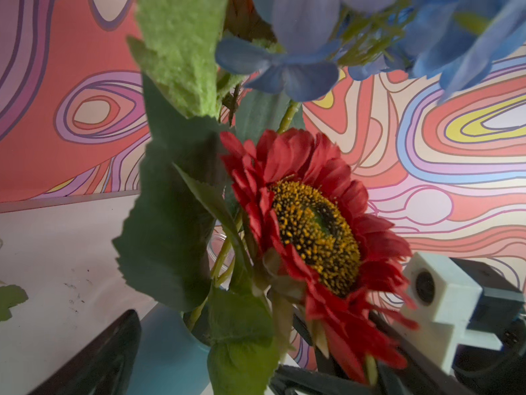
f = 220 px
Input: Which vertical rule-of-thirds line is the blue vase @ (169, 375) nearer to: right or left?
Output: left
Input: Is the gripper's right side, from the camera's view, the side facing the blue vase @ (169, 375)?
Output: no
